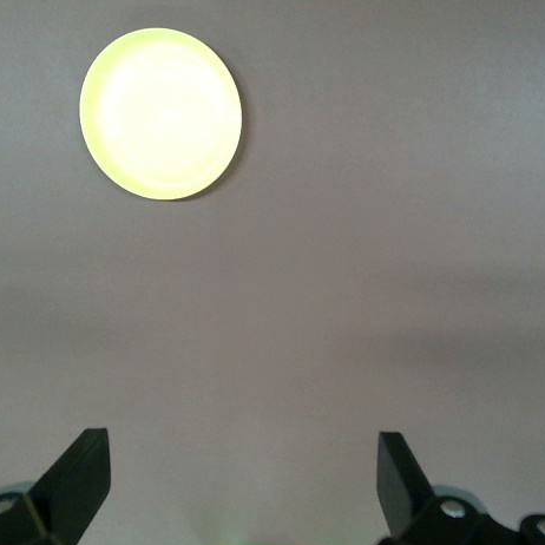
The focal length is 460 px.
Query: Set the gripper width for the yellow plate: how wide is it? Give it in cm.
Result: 18.4
